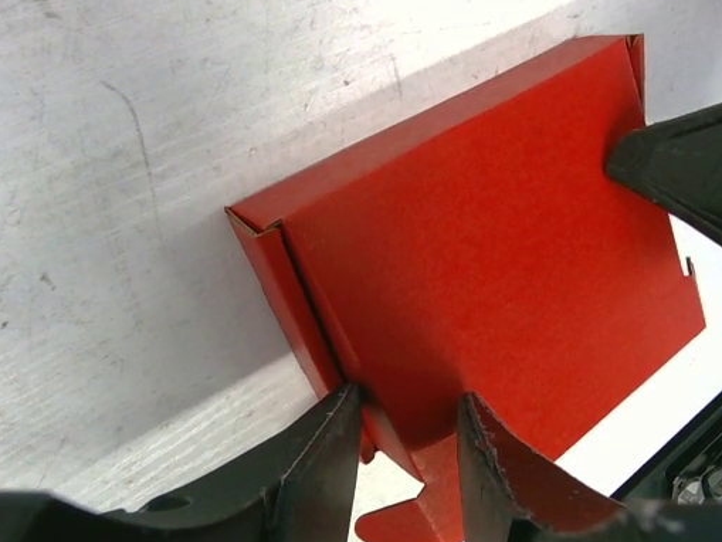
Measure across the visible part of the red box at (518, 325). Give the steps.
Real span ≈ 11.3 cm
Opposite edges: (417, 116), (575, 441)
Apparent span = √((575 − 417)² + (441 − 116)²) = 361 px
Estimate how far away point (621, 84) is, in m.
0.166
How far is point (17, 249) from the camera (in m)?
0.115
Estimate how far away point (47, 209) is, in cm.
11.5
